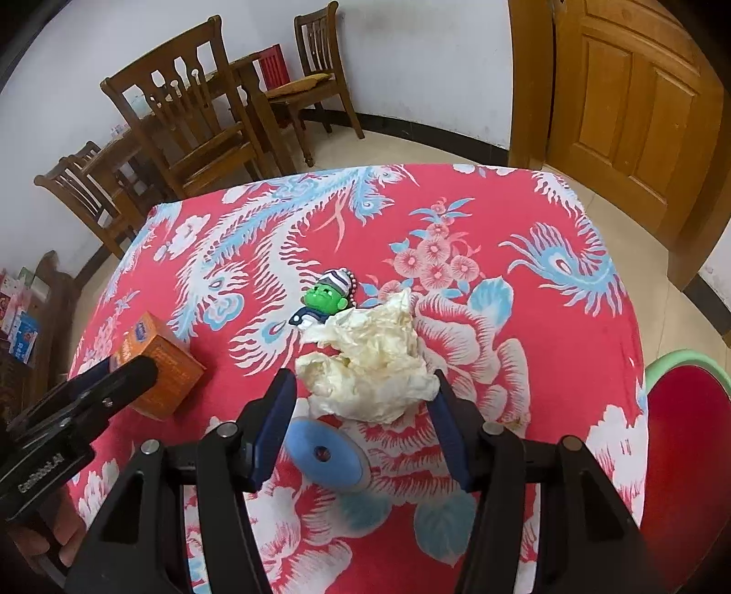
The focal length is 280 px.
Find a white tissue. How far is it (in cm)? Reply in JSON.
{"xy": [379, 374], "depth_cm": 10.8}
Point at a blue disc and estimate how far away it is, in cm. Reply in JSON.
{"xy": [323, 452], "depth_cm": 12.7}
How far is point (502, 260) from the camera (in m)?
0.173
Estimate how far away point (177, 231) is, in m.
0.293
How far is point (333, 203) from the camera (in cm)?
24.3
